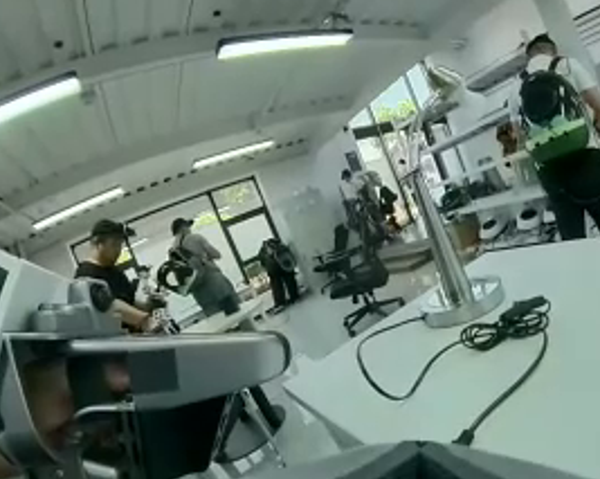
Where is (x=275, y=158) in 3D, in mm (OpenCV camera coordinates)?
(-413, -1270, 5534)

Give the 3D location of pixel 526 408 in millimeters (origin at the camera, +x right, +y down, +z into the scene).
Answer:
(192, 150, 228)

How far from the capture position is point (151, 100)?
11.459ft

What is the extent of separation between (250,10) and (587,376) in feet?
10.62

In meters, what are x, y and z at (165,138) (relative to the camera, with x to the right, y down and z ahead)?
(-1.721, -1.258, 4.398)

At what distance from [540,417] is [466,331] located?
17.8 centimetres

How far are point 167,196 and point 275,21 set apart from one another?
3.43 meters

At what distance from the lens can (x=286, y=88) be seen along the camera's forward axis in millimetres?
4295

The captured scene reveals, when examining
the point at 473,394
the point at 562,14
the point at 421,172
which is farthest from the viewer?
the point at 562,14

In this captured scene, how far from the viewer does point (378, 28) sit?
3348 mm

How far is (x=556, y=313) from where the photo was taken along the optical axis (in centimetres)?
34.3

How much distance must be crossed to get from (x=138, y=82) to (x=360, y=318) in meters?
3.01

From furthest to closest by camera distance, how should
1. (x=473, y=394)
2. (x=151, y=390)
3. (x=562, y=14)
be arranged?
1. (x=562, y=14)
2. (x=473, y=394)
3. (x=151, y=390)

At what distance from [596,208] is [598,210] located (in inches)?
0.70

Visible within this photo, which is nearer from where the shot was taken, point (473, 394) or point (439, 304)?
point (473, 394)

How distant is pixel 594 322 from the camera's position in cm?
28.1

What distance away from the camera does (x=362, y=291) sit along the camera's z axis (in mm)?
3032

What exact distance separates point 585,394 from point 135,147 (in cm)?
485.8

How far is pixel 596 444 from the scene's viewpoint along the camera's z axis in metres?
0.15

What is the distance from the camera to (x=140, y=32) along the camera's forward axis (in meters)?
2.46

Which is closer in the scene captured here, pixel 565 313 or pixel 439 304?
pixel 565 313

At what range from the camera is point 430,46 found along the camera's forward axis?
3.64 m

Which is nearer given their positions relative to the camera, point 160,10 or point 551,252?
point 551,252
